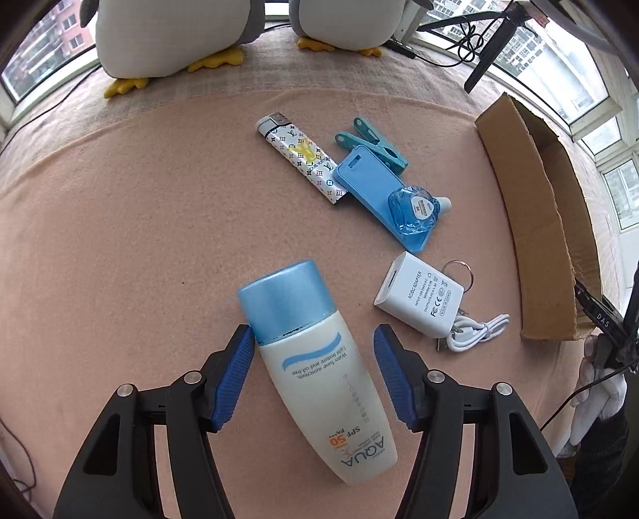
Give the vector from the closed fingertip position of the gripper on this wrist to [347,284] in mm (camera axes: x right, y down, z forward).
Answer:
(19, -24, 14)

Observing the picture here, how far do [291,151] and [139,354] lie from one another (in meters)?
0.159

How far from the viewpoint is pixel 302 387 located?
0.101 m

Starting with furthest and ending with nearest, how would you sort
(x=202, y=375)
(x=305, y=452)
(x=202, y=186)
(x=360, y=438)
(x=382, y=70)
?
(x=382, y=70), (x=202, y=186), (x=305, y=452), (x=360, y=438), (x=202, y=375)

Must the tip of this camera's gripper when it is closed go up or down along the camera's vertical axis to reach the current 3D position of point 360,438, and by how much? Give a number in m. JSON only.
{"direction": "down", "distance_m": 0.049}

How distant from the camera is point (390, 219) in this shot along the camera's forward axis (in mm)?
147

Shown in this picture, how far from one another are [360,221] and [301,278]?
0.066 metres

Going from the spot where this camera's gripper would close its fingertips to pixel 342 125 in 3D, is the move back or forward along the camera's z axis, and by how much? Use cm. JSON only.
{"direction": "forward", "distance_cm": 3.8}

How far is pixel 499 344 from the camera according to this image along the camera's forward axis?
157mm

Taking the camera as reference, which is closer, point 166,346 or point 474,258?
point 166,346

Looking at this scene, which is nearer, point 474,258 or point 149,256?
point 149,256

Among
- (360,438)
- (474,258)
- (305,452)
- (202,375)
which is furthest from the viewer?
(474,258)

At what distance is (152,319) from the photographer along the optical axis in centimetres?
11.8

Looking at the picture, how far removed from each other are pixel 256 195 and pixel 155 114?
128 mm

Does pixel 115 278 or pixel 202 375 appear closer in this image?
pixel 202 375

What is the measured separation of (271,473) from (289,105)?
261 millimetres

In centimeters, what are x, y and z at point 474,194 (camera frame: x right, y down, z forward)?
(14.4, -6.5, 18.1)

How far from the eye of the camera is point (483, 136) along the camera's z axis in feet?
0.672

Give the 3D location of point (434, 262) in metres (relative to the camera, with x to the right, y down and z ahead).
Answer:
(0.084, -0.003, 0.158)

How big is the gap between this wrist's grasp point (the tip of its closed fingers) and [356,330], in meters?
0.027

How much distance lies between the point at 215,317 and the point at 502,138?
309 millimetres

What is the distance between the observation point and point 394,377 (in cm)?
8.6

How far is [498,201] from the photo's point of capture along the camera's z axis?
7.36 inches

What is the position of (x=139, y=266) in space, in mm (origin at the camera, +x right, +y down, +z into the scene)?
(-107, 0, 122)

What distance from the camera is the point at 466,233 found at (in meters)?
0.170

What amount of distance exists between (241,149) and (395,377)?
0.528 feet

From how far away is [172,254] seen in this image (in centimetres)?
12.8
